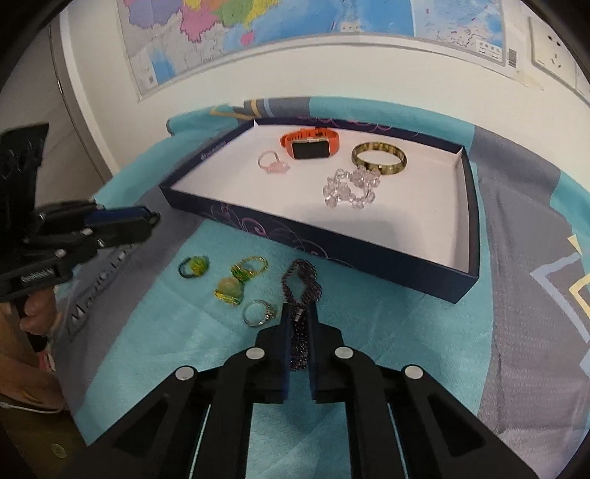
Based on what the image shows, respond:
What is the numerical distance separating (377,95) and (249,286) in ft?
1.040

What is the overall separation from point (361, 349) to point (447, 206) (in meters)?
0.149

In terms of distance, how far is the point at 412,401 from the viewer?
5.1 cm

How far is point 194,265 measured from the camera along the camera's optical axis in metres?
0.163

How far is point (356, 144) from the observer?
0.806 feet

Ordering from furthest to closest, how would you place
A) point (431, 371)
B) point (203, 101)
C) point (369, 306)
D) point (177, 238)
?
point (203, 101), point (177, 238), point (369, 306), point (431, 371)

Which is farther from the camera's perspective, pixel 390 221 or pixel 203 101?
pixel 203 101

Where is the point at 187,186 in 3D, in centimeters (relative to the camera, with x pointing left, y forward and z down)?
(13.1, 24.1, -8.2)

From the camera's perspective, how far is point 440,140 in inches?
7.63

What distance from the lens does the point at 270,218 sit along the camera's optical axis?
151 mm

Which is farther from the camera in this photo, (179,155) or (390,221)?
(179,155)

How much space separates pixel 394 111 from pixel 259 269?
11.18 inches

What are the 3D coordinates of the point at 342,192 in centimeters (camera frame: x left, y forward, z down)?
(-4.1, 19.6, -5.6)

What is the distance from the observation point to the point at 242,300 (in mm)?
146

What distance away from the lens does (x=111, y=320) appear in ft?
0.483

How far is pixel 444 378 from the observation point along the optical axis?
0.300 ft

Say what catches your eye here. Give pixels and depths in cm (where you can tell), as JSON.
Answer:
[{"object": "clear bead bracelet", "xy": [350, 188]}, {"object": "yellow charm", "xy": [229, 289], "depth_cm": 14.3}, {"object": "purple beaded bracelet", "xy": [301, 284]}, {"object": "orange watch", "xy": [310, 144], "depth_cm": 22.7}, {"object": "silver ring", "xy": [258, 313]}, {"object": "pink ring", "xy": [271, 164]}]

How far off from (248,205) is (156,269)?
0.106 meters
